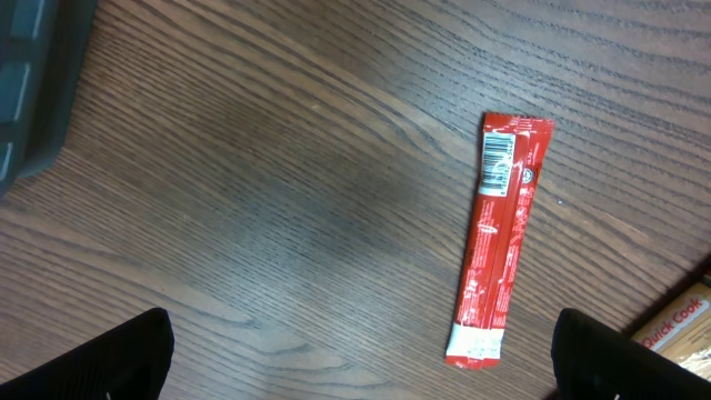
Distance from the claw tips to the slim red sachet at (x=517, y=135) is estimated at 142mm.
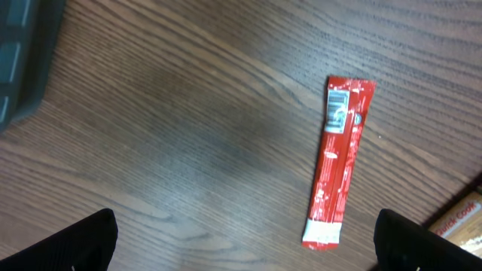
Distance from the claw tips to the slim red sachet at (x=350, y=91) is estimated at 142mm.
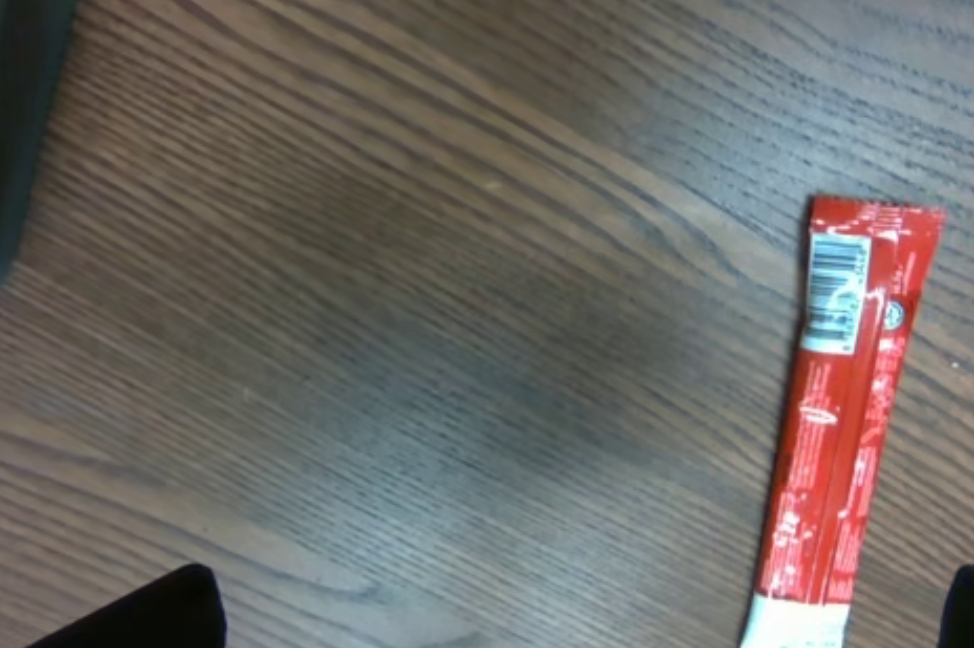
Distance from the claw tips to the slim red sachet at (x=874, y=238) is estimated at 142mm.
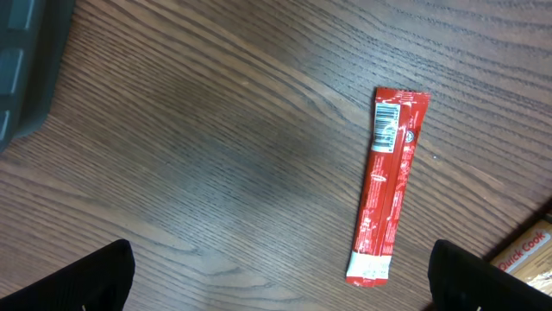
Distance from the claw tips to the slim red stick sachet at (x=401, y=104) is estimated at 142mm.
